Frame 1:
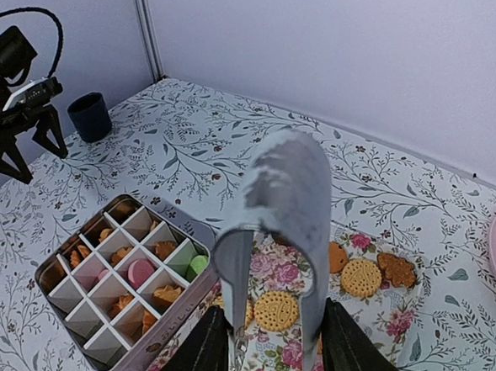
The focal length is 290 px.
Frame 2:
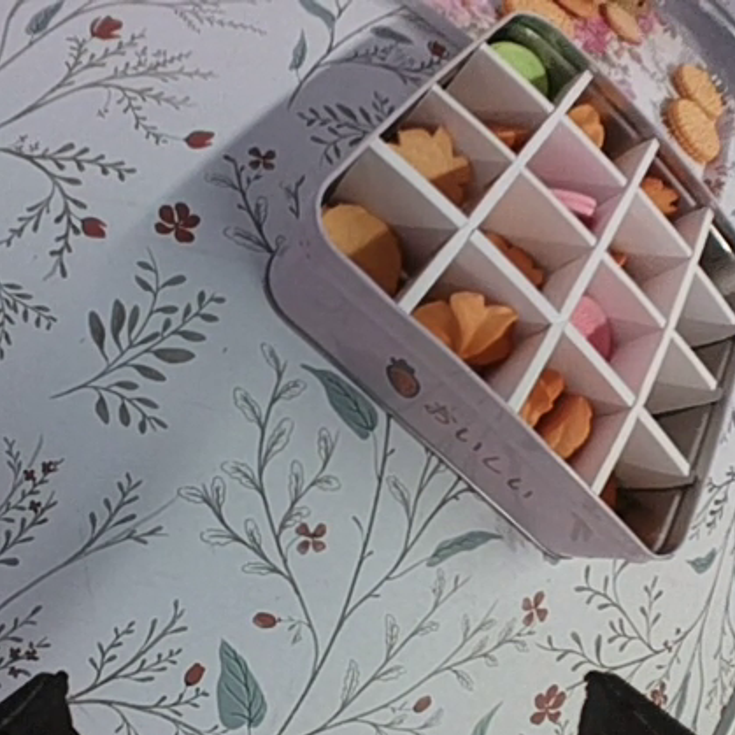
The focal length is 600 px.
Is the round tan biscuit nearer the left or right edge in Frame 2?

Right.

